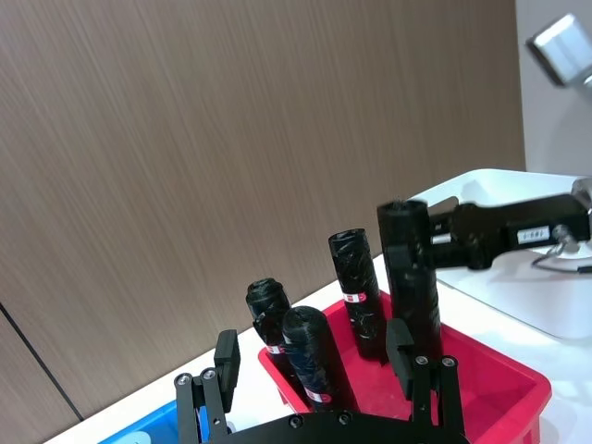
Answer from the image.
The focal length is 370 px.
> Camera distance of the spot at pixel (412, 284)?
Roughly 30.2 cm
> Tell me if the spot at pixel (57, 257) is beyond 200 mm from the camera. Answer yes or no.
Yes
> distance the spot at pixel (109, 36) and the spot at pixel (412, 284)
Roughly 46.0 cm
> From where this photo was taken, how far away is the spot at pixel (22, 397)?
Roughly 46.2 cm
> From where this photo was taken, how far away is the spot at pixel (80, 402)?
Roughly 49.2 cm
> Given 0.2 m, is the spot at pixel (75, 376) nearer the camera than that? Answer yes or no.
No
